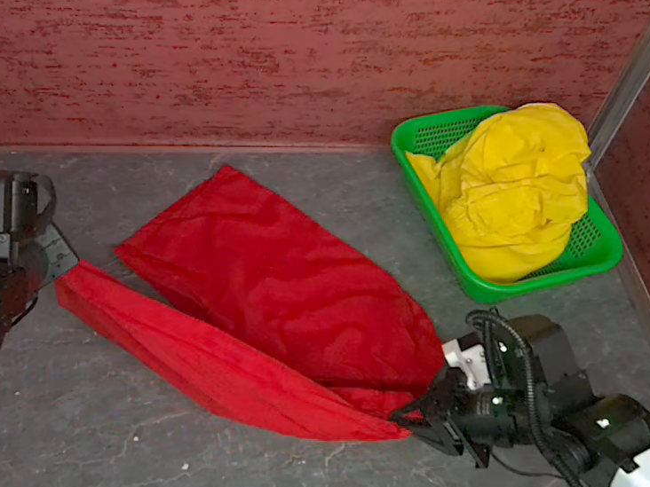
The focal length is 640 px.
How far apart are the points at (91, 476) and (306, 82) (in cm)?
72.4
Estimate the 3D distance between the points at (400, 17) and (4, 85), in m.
0.704
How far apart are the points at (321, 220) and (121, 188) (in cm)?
37.3
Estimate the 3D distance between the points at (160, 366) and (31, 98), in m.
0.650
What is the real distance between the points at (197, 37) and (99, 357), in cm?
53.9
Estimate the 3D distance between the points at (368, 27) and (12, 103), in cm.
65.8
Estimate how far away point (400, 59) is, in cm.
110.8
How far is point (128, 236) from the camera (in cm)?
111.6
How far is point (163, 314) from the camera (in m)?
0.755
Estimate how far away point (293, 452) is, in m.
0.873
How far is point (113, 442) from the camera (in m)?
0.879
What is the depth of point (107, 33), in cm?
107.3
